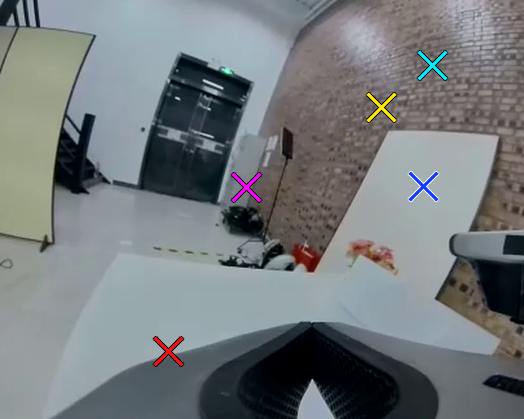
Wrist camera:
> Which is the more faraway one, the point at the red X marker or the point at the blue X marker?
The point at the blue X marker.
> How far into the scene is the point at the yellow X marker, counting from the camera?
Approx. 1.59 metres.
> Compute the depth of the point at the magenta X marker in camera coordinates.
Approx. 4.47 metres.
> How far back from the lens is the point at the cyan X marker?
Approx. 1.10 metres.
